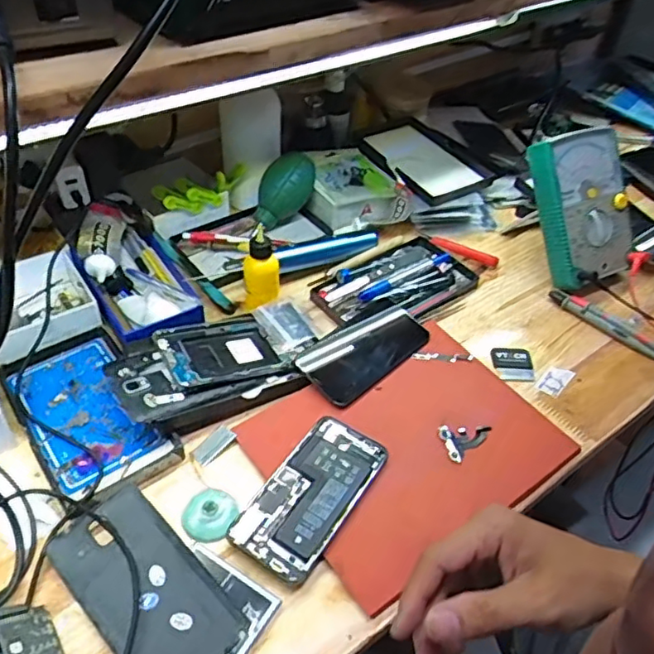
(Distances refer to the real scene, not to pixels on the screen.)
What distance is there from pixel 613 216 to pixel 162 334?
19.84 inches

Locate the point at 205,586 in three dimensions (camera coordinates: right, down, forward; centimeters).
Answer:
(-8.7, 18.5, 43.1)

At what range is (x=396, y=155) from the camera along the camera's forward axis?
0.80 meters

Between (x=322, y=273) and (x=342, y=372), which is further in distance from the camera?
(x=322, y=273)

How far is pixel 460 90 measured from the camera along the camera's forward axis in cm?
104.4

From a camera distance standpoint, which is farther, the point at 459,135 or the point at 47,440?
the point at 459,135

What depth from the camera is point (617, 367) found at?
0.62 meters

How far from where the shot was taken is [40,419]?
1.731ft

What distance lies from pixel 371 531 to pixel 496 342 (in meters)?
0.26

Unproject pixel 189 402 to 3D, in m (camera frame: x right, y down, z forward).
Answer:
(-0.118, 0.065, 0.521)

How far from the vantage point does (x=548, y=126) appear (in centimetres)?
93.9

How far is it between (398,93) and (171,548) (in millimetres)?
764

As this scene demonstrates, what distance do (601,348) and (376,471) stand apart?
0.976 feet

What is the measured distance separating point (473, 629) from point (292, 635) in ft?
0.51

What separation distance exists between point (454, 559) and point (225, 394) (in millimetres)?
263

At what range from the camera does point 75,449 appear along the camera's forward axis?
19.92 inches

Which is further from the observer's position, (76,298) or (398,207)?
(398,207)

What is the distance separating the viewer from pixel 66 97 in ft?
1.12

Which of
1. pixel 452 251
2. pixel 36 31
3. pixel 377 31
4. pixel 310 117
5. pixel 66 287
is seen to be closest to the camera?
pixel 36 31

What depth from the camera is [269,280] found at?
2.040 ft

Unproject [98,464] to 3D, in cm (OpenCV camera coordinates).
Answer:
(-18.8, 11.4, 49.7)

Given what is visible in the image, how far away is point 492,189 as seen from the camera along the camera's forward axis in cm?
81.5

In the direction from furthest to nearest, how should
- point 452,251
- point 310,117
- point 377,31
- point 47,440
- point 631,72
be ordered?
point 631,72
point 310,117
point 452,251
point 47,440
point 377,31
